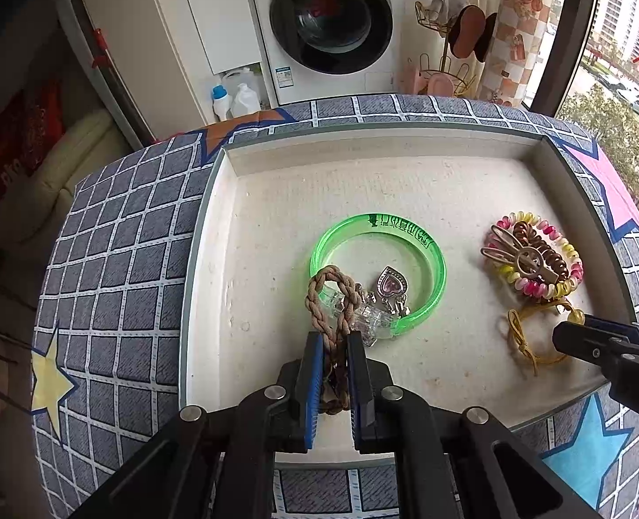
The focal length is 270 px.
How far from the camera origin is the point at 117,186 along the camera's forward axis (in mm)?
257

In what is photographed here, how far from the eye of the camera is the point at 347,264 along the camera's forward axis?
0.553ft

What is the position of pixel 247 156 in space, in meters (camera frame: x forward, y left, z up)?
(0.204, 0.058, 0.083)

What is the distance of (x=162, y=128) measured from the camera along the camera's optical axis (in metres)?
0.847

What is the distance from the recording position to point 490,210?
17.5 centimetres

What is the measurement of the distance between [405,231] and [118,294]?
23.1 centimetres

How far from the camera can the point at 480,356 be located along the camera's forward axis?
0.428 feet

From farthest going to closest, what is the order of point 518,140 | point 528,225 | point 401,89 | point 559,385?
point 401,89 → point 518,140 → point 528,225 → point 559,385

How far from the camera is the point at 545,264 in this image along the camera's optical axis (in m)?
0.127

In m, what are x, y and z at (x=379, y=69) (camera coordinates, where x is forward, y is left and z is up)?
(1.025, -0.263, 0.880)

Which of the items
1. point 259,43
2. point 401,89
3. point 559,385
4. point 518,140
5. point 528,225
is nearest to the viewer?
point 559,385

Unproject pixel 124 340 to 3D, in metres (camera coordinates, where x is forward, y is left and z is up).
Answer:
(0.167, 0.153, -0.060)

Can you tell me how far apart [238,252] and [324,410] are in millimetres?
118

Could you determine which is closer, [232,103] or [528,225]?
[528,225]

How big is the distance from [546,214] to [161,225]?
1.080 feet

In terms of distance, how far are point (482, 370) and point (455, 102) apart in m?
0.270

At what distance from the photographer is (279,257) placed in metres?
0.179

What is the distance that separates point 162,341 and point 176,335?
1.3cm

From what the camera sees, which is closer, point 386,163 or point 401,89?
point 386,163

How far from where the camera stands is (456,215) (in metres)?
0.176

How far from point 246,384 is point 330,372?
0.058m

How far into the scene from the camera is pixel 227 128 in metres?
0.259

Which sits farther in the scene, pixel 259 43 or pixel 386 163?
pixel 259 43
